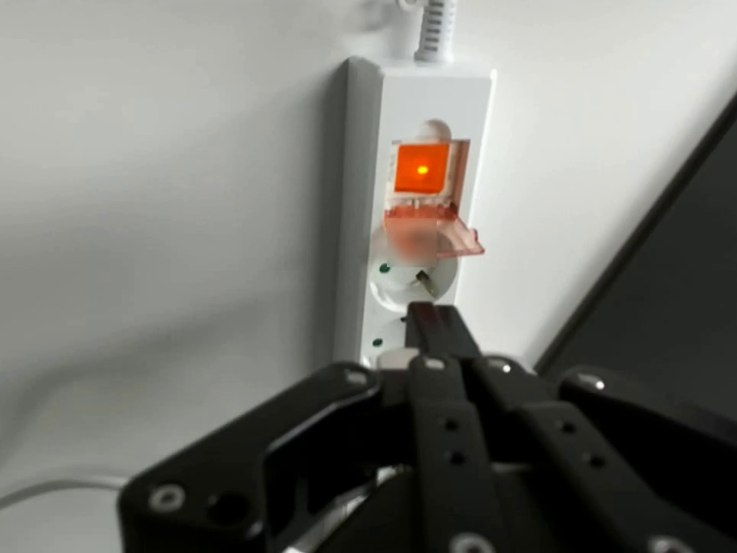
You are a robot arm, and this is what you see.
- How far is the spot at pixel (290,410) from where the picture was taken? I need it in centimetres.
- It's about 10.7 centimetres away.
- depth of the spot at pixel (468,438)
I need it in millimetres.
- The depth is 95 millimetres.
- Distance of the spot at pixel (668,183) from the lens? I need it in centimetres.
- Roughly 32.2 centimetres from the viewpoint.
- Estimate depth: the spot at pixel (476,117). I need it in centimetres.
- Maybe 23.0 centimetres.
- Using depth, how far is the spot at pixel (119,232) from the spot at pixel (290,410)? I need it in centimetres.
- About 17.2 centimetres apart.
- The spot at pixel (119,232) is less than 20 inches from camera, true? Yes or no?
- yes
